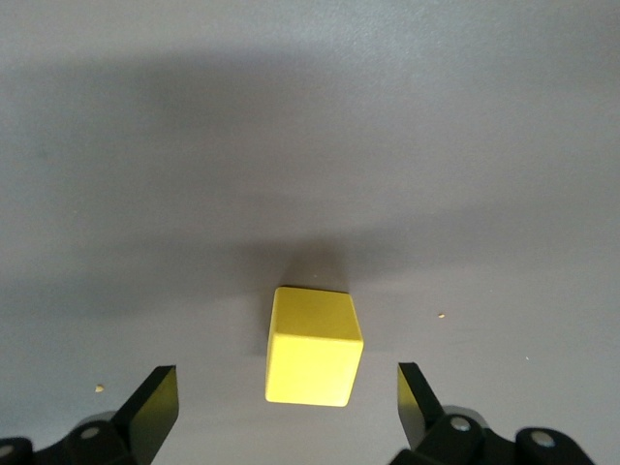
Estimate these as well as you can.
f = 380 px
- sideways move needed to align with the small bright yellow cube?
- Right 0.013 m.
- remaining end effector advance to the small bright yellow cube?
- 0.040 m.
